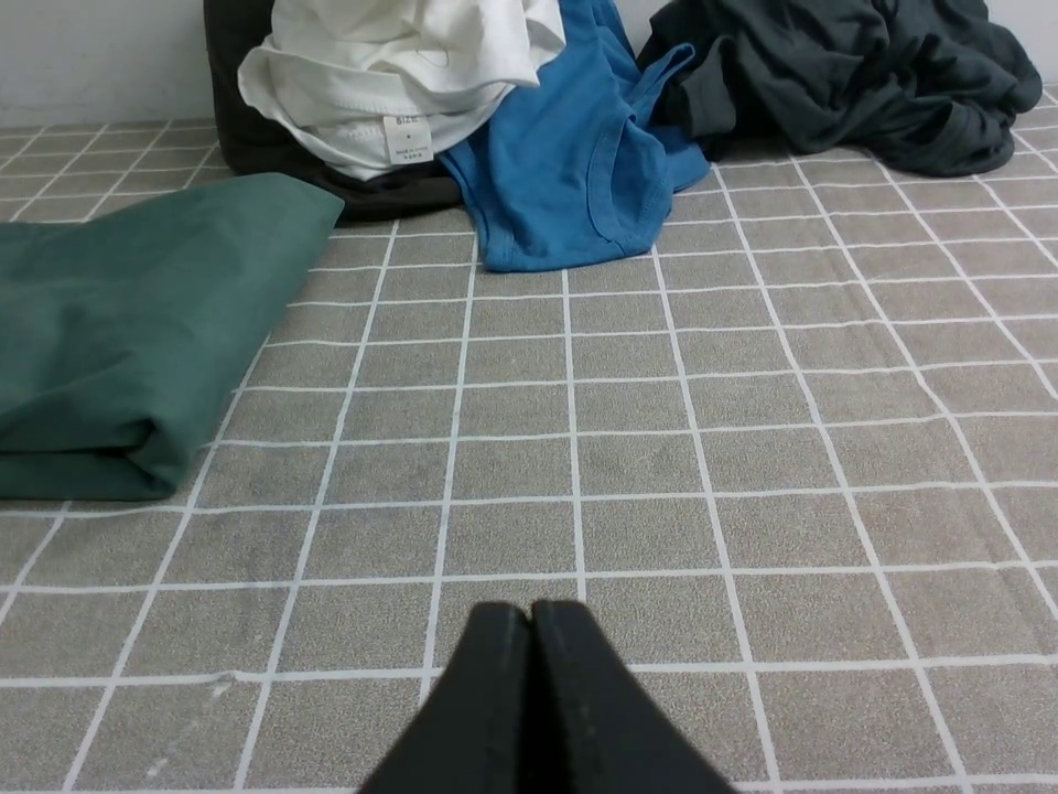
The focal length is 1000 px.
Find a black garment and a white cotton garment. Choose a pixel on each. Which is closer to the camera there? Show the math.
Black garment: pixel (899, 78), depth ≈ 65.4 cm
White cotton garment: pixel (360, 62), depth ≈ 58.6 cm
Comparison: 58.6 < 65.4
Closer: white cotton garment
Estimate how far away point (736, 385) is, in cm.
43.2
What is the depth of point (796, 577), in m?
0.337
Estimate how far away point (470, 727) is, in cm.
8.6
